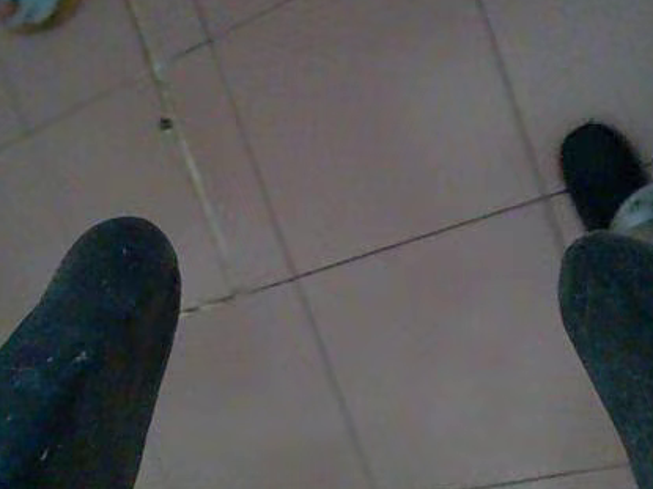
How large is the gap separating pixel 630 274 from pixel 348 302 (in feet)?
2.12

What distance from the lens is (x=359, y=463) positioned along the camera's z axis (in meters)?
0.76

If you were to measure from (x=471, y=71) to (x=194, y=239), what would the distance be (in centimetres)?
37.8

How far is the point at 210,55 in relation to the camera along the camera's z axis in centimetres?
72.8

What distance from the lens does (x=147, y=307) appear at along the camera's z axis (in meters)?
0.08

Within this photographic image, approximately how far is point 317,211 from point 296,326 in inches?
5.55

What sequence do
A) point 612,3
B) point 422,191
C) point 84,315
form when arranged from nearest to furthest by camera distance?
point 84,315
point 612,3
point 422,191

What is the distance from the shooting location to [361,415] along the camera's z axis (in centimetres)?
74.9

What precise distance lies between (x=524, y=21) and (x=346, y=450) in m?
0.52

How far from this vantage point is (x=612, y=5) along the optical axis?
1.907ft

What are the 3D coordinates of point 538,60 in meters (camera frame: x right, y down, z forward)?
(0.207, -0.179, 0.610)

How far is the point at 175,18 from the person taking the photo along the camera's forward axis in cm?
73.3

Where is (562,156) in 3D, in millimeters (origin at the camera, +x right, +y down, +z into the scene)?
(231, -86, 614)

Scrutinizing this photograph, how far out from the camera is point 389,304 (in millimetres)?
710

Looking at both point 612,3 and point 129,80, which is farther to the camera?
point 129,80

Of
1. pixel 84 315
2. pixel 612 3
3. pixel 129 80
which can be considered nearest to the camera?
pixel 84 315

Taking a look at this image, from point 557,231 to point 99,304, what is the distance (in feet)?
2.03

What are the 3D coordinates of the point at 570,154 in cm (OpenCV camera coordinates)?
(23.7, -8.7, 61.0)

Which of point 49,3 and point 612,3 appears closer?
point 612,3

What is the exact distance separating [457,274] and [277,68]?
300 millimetres

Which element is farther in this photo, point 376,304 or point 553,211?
point 376,304

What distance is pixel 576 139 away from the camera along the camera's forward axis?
1.989ft

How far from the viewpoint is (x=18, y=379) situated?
2.43 inches
